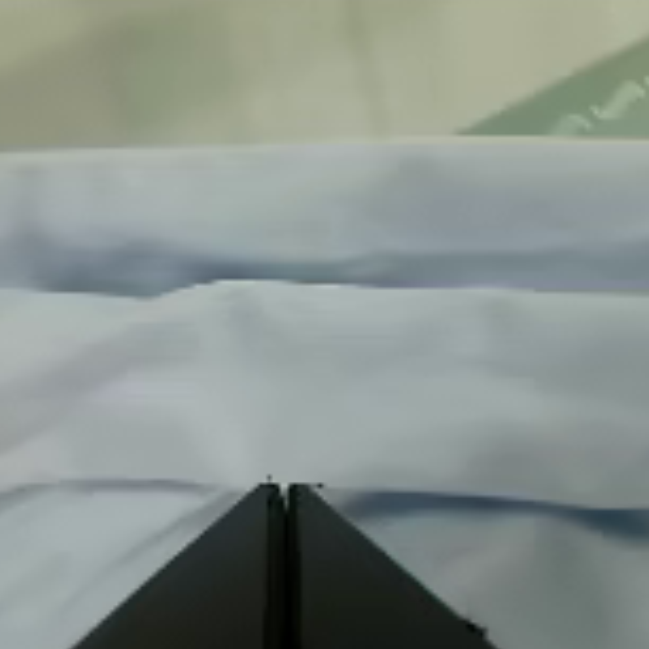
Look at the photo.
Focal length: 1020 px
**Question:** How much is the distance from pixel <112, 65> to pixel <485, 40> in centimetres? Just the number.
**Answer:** 13.3

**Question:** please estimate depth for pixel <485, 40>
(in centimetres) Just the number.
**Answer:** 32.8

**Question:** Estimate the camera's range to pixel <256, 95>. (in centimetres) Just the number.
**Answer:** 27.4

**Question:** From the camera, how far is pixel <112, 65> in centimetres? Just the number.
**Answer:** 24.7

